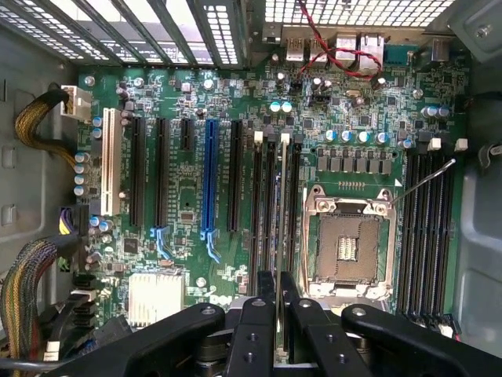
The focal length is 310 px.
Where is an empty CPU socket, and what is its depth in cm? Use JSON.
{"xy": [348, 244], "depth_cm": 25.5}
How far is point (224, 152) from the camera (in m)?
0.26
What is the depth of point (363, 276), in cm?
25.5
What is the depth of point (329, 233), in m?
0.25
